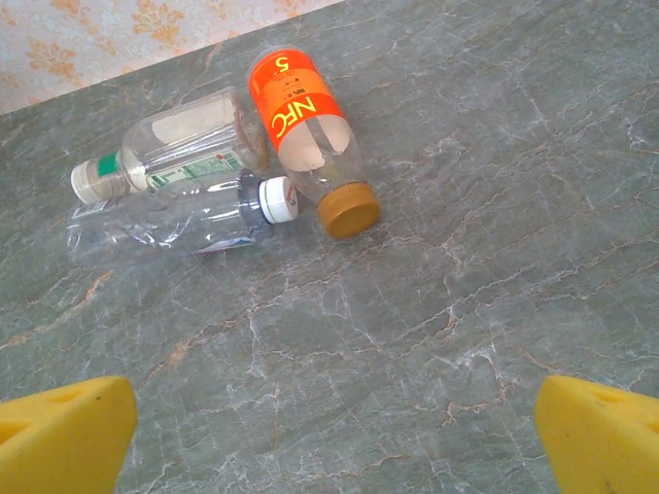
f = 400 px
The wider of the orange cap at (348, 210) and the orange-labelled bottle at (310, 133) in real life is the orange-labelled bottle.
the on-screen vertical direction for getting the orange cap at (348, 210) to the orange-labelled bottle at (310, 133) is up
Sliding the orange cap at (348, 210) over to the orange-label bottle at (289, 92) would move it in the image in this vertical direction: up.
